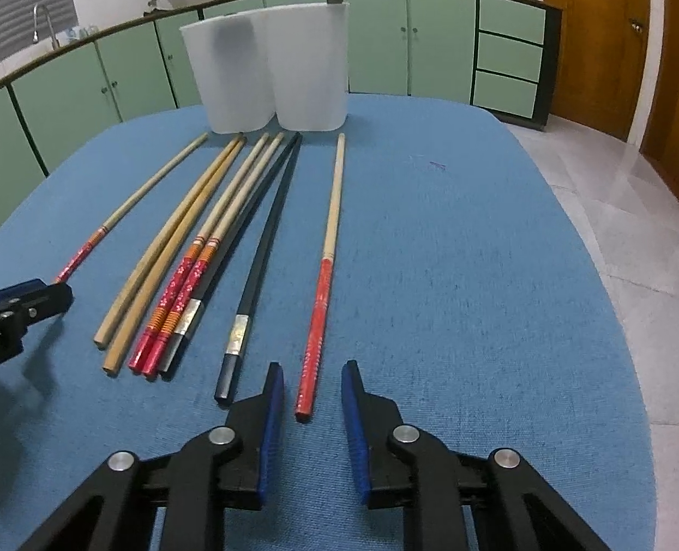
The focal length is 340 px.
Query: How much distance separates the camera from the point at (320,294) in cm? Reply in plain English.
Result: Depth: 15 centimeters.
Query: How much distance separates the camera from the point at (298,276) in cm? Reply in plain English.
Result: Depth: 17 centimeters.
Query: How much distance separates the camera from the point at (81,269) in cm? Reply in plain English.
Result: Depth: 18 centimeters.
Query: How much distance separates the camera from the point at (342,286) in cm? Reply in plain English.
Result: Depth: 16 centimeters.
Query: How much distance separates the camera from the point at (338,293) in cm? Reply in plain English.
Result: Depth: 16 centimeters.
Query: How much distance separates the camera from the point at (497,316) in cm? Reply in plain English.
Result: Depth: 15 centimeters.
Query: What's the distance from my viewpoint to the point at (462,246) in cm? Reply in plain English.
Result: Around 18 centimeters.
